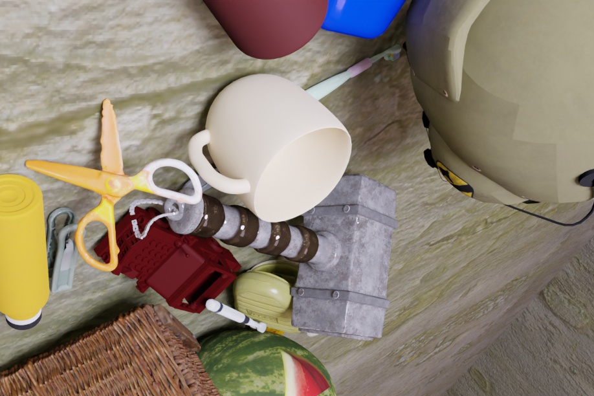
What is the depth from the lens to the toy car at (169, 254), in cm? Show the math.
Edge pixels: (116, 223), (231, 283)
Real size across the view ≈ 12.7 cm
Size in the image = √((231 − 116)² + (283 − 223)²) = 130 px
Focal length ≈ 590 px
Depth = focal length × real size ÷ size in the image = 590 × 12.7 ÷ 130 = 57.6 cm
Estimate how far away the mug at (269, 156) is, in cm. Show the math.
Edge pixels: (210, 105), (334, 187)
Real size across the view ≈ 12.0 cm
Size in the image = √((334 − 210)² + (187 − 105)²) = 149 px
Depth = focal length × real size ÷ size in the image = 590 × 12.0 ÷ 149 = 47.5 cm
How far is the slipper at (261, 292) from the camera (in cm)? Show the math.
Edge pixels: (279, 259), (279, 334)
Real size across the view ≈ 9.4 cm
Size in the image = 334 − 259 = 75 px
Depth = focal length × real size ÷ size in the image = 590 × 9.4 ÷ 75 = 73.9 cm
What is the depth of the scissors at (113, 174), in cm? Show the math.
Edge pixels: (81, 257), (192, 169)
Real size across the view ≈ 10.4 cm
Size in the image = √((192 − 81)² + (257 − 169)²) = 142 px
Depth = focal length × real size ÷ size in the image = 590 × 10.4 ÷ 142 = 43.2 cm
